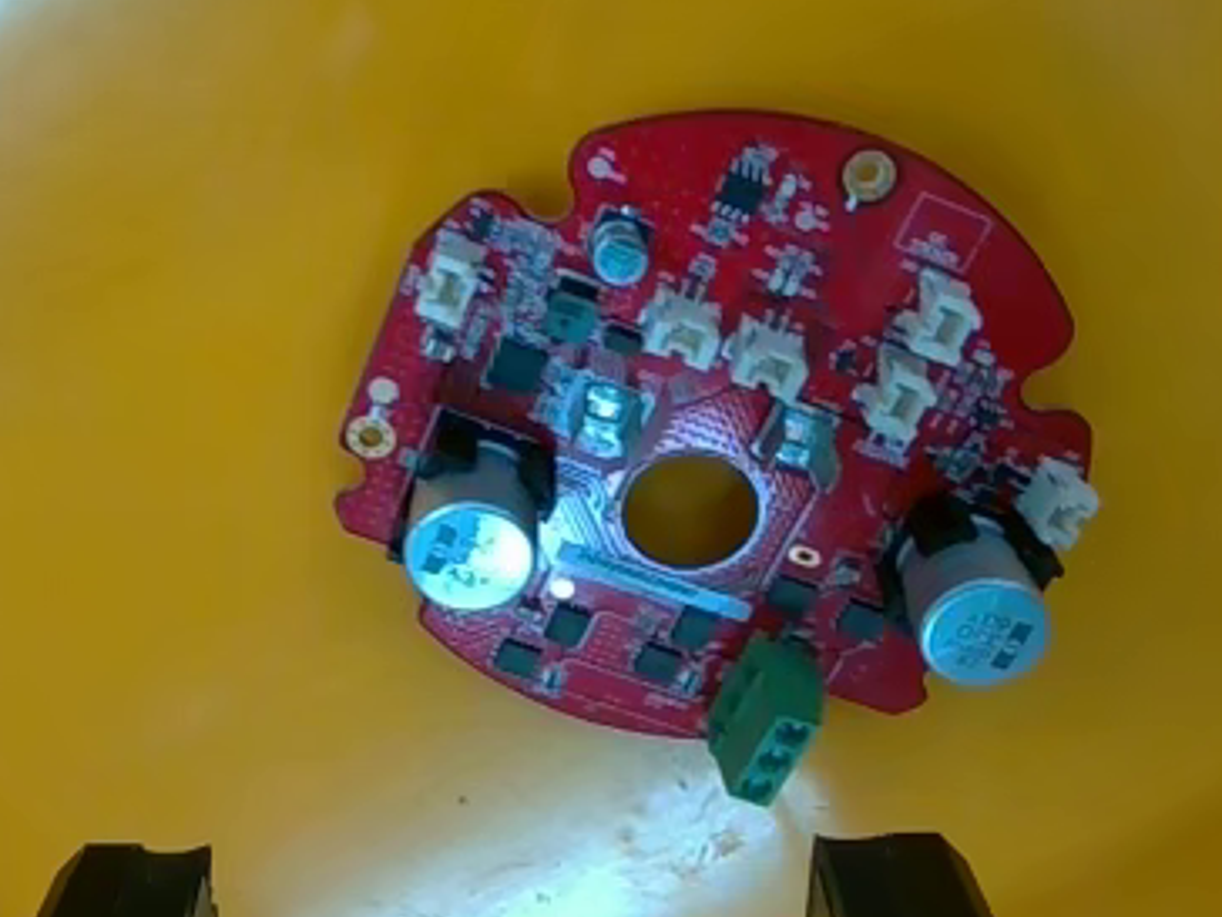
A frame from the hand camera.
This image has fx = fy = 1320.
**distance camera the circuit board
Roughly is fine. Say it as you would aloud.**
sixteen centimetres

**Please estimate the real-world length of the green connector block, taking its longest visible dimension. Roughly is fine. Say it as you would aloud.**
two centimetres

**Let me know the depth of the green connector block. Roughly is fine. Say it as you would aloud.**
seventeen centimetres

